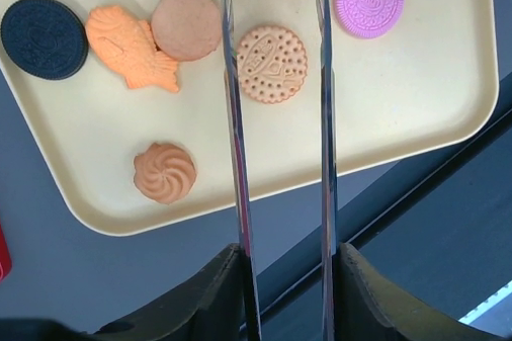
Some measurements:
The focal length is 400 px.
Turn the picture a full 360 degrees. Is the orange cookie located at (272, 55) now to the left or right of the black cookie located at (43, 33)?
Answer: right
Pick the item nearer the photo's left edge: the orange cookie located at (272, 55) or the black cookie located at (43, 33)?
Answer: the black cookie
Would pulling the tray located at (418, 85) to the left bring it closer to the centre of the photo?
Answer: yes
